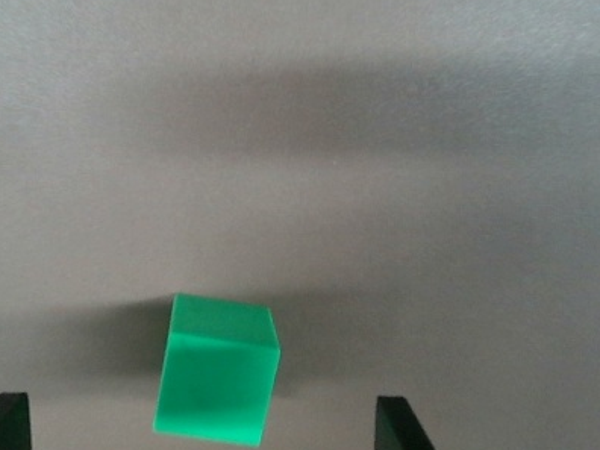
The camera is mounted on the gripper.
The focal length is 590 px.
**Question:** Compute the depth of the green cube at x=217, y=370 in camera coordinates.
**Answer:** 0.164 m

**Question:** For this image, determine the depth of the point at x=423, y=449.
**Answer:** 0.126 m

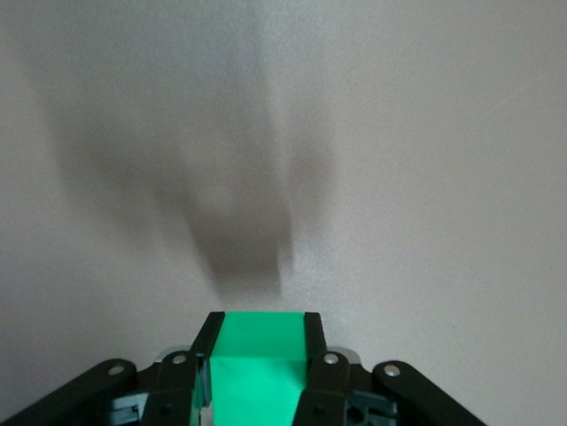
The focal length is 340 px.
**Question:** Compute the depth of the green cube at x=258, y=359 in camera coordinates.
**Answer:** 0.126 m

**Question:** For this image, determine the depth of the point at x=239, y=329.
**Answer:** 0.142 m

